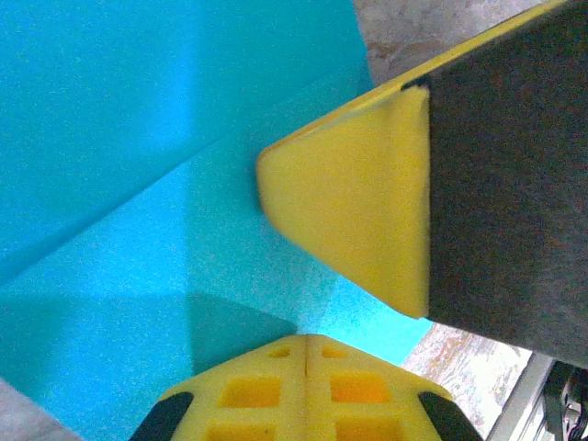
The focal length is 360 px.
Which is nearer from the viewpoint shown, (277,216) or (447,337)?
(277,216)

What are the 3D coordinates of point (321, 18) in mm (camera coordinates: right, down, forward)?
(5, -47, 83)

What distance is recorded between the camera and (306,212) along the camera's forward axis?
0.066 metres

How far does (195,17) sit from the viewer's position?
0.065m

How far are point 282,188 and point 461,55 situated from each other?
37mm

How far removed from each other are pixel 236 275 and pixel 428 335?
91mm

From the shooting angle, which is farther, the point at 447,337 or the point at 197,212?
the point at 447,337

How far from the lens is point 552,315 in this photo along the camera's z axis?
0.049m

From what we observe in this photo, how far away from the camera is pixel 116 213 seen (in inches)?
2.44

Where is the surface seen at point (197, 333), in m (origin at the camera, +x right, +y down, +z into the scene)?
(-0.021, 0.023, 0.074)

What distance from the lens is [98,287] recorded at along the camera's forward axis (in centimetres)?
6.2

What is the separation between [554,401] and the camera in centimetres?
24.8

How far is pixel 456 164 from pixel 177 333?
5.9 centimetres

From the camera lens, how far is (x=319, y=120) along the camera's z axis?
75mm

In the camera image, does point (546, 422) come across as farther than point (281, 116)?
Yes

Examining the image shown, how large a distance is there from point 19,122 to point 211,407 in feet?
0.174

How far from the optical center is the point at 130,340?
0.216 ft
